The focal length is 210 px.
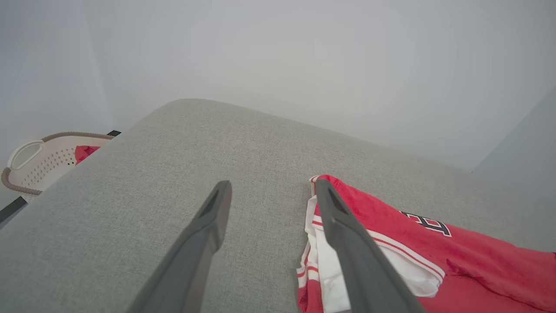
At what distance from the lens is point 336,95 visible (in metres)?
0.654

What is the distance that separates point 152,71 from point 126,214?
62.2 centimetres

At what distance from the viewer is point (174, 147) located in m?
0.354

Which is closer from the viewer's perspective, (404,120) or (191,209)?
(191,209)

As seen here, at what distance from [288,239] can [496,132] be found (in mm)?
819

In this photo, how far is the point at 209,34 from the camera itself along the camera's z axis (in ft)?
1.965

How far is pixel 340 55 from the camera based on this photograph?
23.04 inches

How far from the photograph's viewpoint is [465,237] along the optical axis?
0.288 meters

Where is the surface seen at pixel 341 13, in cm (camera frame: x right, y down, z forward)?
(16.1, -38.9, 52.6)

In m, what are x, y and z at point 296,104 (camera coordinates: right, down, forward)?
(0.060, -0.202, 0.686)

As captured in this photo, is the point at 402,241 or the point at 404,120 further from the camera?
the point at 404,120

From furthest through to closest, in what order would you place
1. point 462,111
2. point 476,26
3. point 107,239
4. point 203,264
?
point 462,111 → point 476,26 → point 107,239 → point 203,264

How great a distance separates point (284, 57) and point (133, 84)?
54.2cm

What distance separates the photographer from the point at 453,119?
2.125 ft

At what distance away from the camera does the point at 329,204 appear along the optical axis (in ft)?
0.287

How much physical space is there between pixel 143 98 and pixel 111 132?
0.285m

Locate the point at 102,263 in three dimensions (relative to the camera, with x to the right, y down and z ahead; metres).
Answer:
(-0.180, 0.099, 0.209)

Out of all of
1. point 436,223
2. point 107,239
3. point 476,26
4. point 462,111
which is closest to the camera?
point 107,239

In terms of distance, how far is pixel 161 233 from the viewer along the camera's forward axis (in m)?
0.240

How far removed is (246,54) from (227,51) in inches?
2.22

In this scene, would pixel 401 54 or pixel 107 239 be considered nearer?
pixel 107 239

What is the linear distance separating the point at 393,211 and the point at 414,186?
0.141m

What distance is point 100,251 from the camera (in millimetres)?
217
